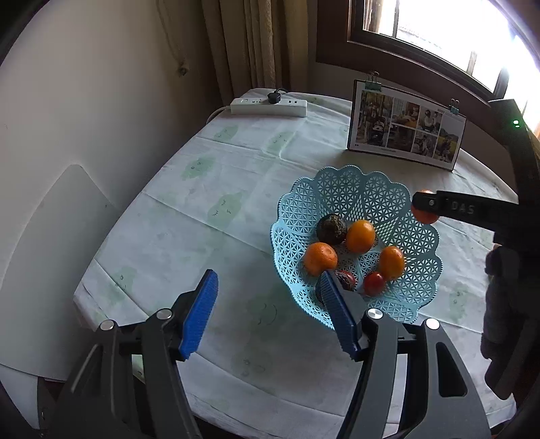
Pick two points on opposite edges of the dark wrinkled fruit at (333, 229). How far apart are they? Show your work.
True span ≈ 4.0 cm
Endpoints: (316, 229), (347, 229)
Span in the image = 347 - 316 = 31 px
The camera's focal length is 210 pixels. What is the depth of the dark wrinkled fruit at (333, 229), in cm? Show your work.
Distance from the camera = focal length * true span / span in the image = 210 * 4.0 / 31 = 27.1 cm
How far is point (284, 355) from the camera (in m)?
0.196
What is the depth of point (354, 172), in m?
0.269
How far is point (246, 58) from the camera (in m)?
0.591
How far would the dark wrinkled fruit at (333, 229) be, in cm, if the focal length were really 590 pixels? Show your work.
Distance from the camera = focal length * true span / span in the image = 590 * 4.0 / 31 = 76.1 cm
